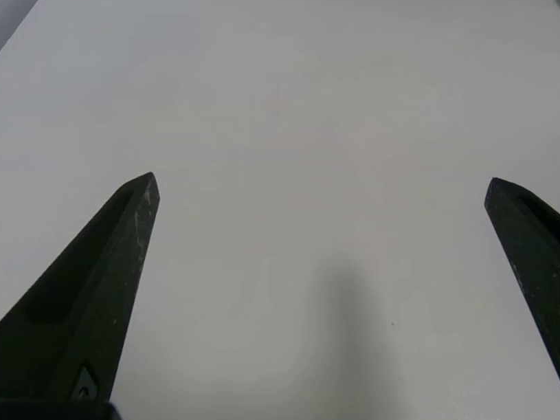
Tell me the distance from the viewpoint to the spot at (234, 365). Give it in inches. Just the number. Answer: 6.8
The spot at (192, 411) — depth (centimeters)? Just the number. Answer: 16.3
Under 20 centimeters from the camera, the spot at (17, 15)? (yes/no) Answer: No
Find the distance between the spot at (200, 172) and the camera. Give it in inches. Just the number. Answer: 9.3
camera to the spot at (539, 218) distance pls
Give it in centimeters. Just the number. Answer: 10.0
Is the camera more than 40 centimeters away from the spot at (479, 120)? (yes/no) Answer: No
